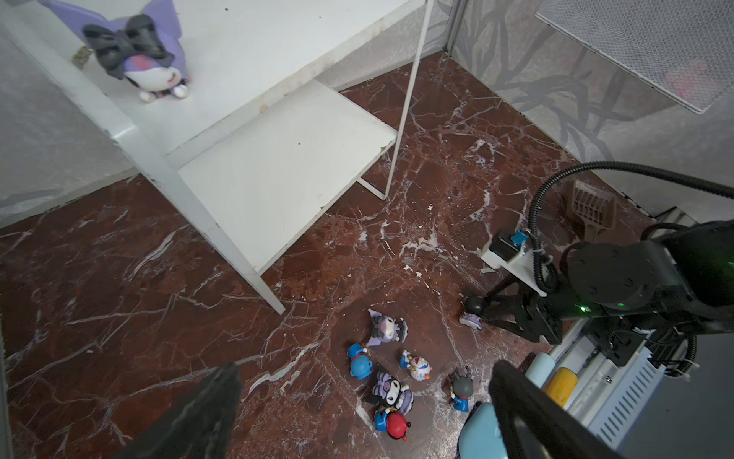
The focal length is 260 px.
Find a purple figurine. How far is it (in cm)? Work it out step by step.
Pixel: (388, 329)
Edges: (373, 327), (407, 329)
Apparent size = sqrt((407 - 373)^2 + (329 - 327)^2) = 34 px
Real size: about 5.4 cm
Distance = focal length * real size / apparent size = 260 * 5.4 / 34 = 41.3 cm
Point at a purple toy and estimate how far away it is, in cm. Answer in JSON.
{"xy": [136, 46], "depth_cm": 12.4}
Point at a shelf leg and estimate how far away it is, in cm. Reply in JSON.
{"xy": [409, 94], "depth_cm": 34.4}
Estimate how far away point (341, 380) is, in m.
0.39
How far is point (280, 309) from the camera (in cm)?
40.8
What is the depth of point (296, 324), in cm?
42.4
